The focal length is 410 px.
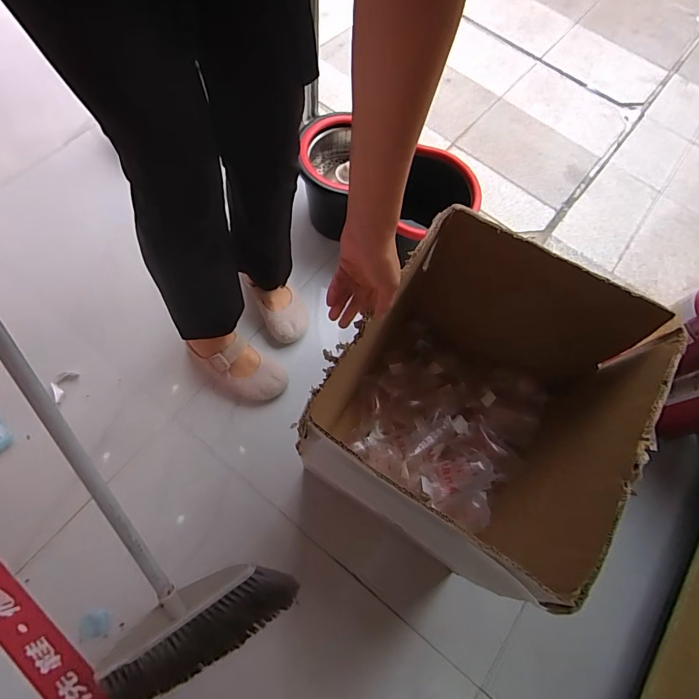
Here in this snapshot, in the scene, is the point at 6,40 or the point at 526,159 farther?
the point at 6,40

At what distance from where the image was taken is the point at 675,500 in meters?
0.898

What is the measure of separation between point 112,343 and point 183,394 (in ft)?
0.704

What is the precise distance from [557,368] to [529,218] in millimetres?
544

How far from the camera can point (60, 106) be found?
4.961 ft

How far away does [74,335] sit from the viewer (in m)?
0.946

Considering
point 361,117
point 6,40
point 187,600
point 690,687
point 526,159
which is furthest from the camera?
point 6,40

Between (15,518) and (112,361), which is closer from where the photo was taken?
(15,518)

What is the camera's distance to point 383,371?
3.060 ft

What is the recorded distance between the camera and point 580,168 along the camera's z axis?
3.994ft

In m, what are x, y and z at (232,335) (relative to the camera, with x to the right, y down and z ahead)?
(-0.252, -0.030, 0.891)

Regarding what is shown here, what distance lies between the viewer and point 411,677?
0.731 metres

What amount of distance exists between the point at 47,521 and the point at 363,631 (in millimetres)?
645

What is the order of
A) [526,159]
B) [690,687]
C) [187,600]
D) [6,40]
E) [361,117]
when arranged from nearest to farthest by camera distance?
1. [361,117]
2. [187,600]
3. [690,687]
4. [526,159]
5. [6,40]

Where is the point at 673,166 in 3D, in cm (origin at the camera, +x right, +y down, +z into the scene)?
(101.0, -57.1, 126.8)

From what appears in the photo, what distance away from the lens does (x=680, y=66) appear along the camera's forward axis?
1.440m

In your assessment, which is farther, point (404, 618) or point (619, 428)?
point (404, 618)

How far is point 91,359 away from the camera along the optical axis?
926mm

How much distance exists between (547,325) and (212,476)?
0.760 m

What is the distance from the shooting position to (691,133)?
1.322m

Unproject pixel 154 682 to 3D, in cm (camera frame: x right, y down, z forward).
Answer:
(-26.6, 45.6, 56.9)

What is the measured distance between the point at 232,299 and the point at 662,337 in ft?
2.381

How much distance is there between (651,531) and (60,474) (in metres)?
1.255
